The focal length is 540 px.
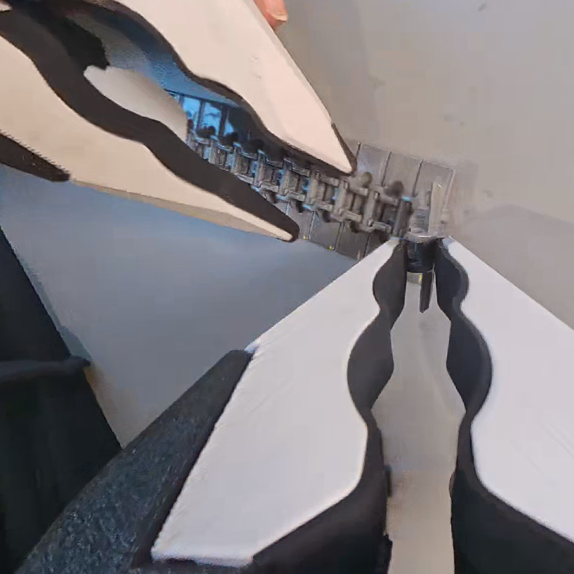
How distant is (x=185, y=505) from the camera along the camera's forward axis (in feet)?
0.241

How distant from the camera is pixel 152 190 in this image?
0.171 m

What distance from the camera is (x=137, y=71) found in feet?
0.712

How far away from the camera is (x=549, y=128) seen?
139mm

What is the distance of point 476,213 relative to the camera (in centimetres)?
15.5

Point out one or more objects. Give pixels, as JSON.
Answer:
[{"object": "chain", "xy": [336, 193]}]
